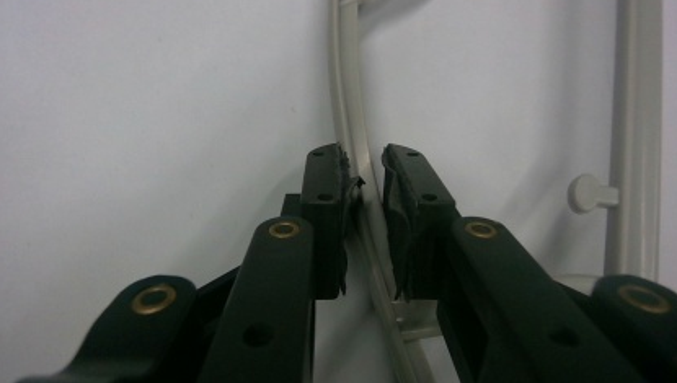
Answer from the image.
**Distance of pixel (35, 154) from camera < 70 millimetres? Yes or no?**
no

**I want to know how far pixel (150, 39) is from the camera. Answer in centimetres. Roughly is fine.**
13 centimetres.

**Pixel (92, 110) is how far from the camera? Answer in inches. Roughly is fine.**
Pixel (92, 110) sits about 5 inches away.

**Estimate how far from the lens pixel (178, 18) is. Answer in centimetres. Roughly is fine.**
I'd estimate 13 centimetres.

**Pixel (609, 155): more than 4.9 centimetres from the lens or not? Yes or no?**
yes

